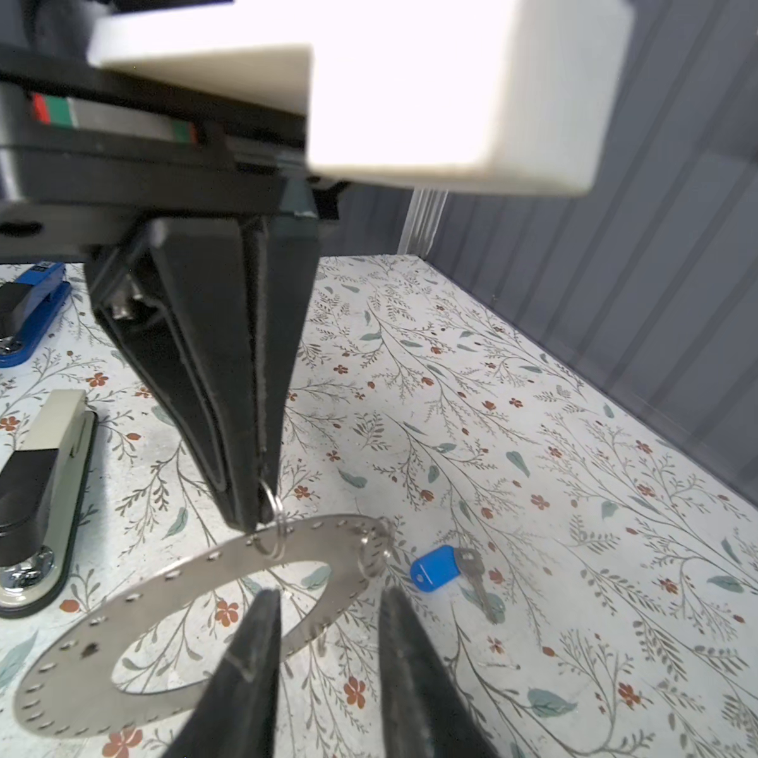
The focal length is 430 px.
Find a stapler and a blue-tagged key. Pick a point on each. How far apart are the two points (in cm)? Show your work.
Stapler: at (32, 506), depth ≈ 23.5 cm
Blue-tagged key: at (432, 570), depth ≈ 31.3 cm
Offset in the image plane ≈ 24.8 cm
Depth offset = 31.3 − 23.5 = 7.8 cm
Straight-line distance = √(offset in the image plane² + depth offset²) = √(24.8² + 7.8²) = 26.0 cm
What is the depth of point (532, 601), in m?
0.313
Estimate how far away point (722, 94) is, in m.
0.453
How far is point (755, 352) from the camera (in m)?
0.460
